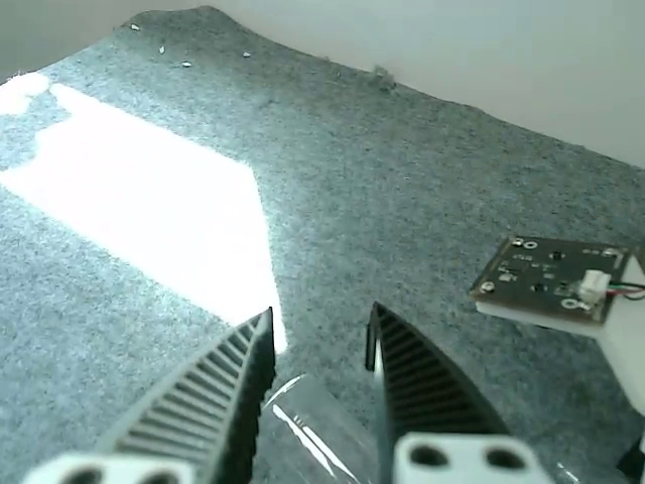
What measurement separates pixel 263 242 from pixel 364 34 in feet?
1.031

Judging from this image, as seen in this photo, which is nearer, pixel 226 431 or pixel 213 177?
pixel 226 431

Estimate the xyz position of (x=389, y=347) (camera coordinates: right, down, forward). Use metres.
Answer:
(0.017, 0.024, 0.111)

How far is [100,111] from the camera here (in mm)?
440

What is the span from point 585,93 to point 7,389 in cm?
50.7

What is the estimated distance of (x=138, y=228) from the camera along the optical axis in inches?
13.29

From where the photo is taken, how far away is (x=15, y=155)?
1.273ft

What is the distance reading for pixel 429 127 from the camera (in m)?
0.437

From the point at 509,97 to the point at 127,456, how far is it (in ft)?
1.605

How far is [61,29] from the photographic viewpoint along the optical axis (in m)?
0.731

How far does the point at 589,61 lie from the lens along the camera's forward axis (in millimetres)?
409

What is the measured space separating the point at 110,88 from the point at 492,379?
1.471 feet

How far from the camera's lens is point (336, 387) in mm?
259

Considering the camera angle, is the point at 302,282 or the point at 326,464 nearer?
the point at 326,464

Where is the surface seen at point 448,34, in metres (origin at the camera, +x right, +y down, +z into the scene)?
(0.130, -0.218, 0.466)

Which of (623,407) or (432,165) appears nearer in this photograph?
(623,407)

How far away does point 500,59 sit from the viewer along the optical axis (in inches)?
17.84
